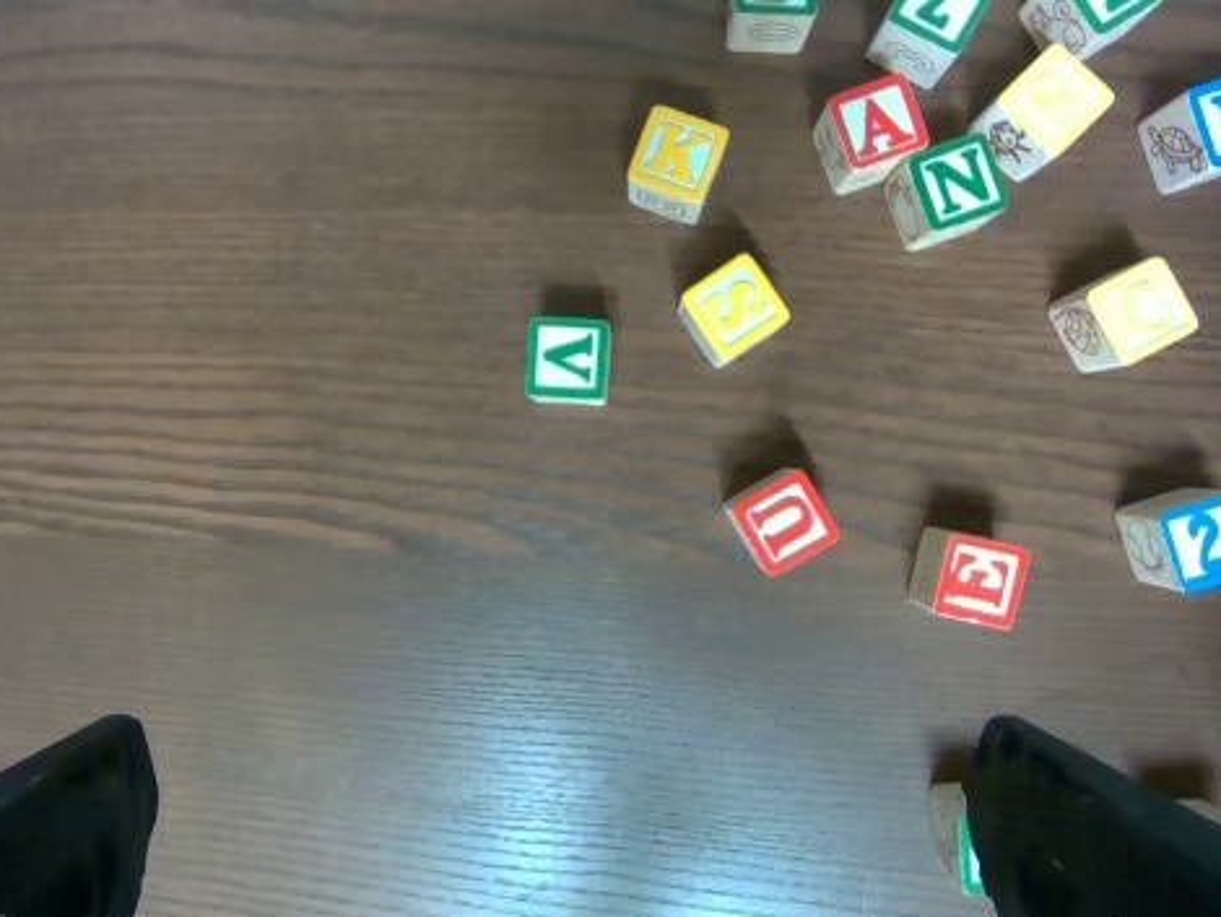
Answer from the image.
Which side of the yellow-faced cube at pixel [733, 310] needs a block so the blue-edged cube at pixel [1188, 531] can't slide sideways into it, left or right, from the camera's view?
right
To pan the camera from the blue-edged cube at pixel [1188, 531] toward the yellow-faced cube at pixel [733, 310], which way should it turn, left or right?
left
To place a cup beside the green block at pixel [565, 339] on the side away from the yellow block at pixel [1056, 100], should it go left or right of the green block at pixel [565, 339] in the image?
left
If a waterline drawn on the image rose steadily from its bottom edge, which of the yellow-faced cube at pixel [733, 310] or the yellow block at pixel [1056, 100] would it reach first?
the yellow-faced cube
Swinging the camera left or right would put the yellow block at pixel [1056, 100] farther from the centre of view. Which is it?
left
